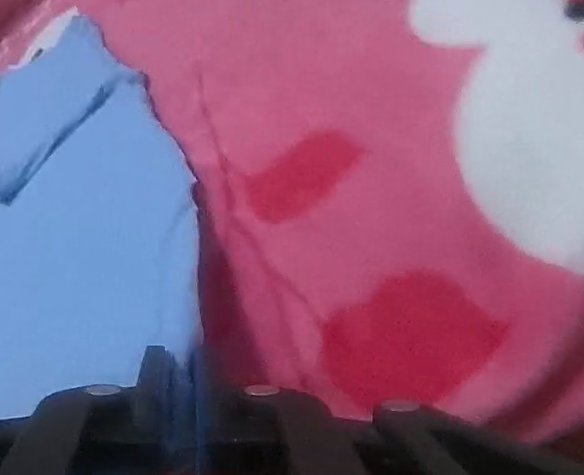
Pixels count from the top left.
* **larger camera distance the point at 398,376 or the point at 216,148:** The point at 216,148
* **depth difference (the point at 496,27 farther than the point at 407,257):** 28 millimeters
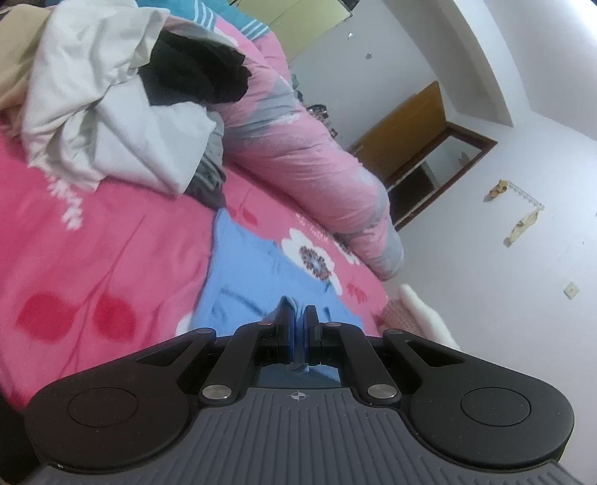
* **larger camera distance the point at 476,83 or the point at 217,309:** The point at 476,83
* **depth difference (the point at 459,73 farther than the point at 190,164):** 1782 millimeters
